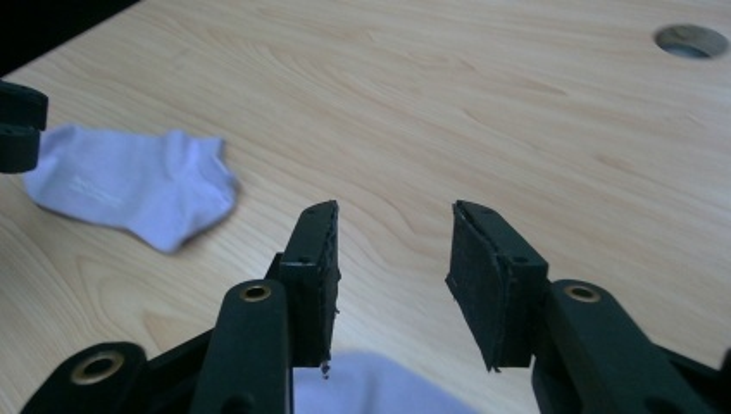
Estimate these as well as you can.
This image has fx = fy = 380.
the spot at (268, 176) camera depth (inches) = 10
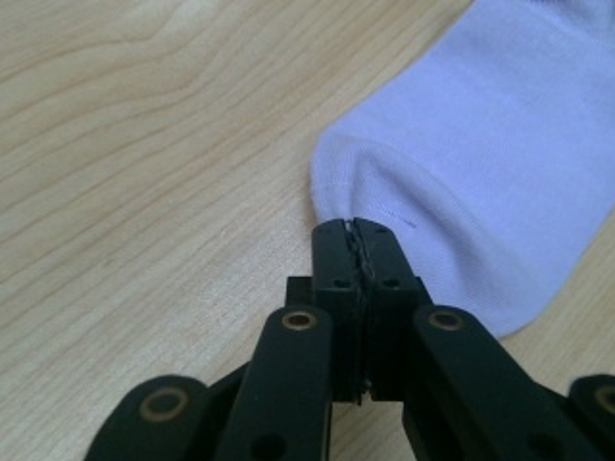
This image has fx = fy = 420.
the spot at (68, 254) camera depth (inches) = 4
